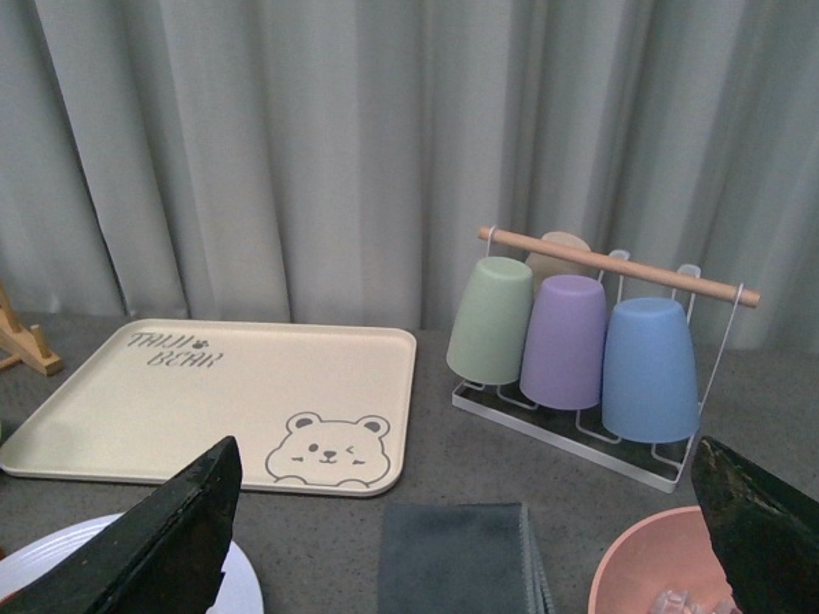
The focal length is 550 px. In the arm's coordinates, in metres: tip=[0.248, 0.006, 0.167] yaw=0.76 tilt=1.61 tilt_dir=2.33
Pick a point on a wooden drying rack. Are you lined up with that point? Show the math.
Wooden drying rack: pixel (700, 286)
Where the gripper would land, going straight down: below the image
Error right in the image: about 0.232 m
Error up in the image: about 0.341 m
Image right, in the arm's axes = (cos(yaw), sin(yaw)) = (cos(0.76), sin(0.76)) = (0.725, 0.689)
Image up, in the arm's axes = (-sin(yaw), cos(yaw)) = (-0.689, 0.725)
Move = error right * image right + error up * image up = 0.232 * (0.725, 0.689) + 0.341 * (-0.689, 0.725) = (-0.067, 0.407) m
Goal = tip + move = (0.248, 0.006) + (-0.067, 0.407) = (0.181, 0.413) m
Length of the move = sqrt((-0.067)^2 + 0.407^2) = 0.412 m
Lined up (within 0.02 m)? 0.412 >= 0.02, so no
